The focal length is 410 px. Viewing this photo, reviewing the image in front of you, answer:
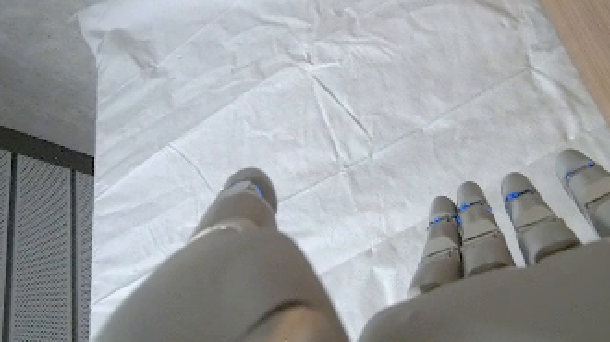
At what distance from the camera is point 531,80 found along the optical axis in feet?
1.650

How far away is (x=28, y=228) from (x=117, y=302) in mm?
959

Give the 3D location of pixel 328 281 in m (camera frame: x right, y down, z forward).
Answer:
(0.035, 0.139, 0.561)

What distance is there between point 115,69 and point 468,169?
774 millimetres

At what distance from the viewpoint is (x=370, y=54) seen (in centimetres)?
62.6

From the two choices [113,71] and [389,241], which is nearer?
[389,241]

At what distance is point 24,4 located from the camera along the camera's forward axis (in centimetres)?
118.5

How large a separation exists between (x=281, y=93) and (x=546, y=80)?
40.3cm

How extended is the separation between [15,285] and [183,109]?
3.165 feet

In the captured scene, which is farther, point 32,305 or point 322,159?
point 32,305

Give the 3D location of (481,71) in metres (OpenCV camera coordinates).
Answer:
(0.249, -0.129, 0.541)

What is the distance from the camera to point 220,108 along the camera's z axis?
74.9 cm

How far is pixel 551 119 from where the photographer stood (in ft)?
1.560

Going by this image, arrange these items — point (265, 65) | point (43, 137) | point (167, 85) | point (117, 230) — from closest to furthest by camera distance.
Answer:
1. point (265, 65)
2. point (117, 230)
3. point (167, 85)
4. point (43, 137)

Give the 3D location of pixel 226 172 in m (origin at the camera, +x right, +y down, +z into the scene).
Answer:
(-0.121, 0.003, 0.702)

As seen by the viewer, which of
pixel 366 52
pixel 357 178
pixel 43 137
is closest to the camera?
pixel 357 178

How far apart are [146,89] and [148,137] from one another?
0.109 metres

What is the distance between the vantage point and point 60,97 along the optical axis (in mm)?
1496

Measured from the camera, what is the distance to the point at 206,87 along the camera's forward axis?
79.2 centimetres

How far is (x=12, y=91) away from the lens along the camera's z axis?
1436mm

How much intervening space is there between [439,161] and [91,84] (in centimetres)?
128.8

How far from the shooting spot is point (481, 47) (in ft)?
1.799
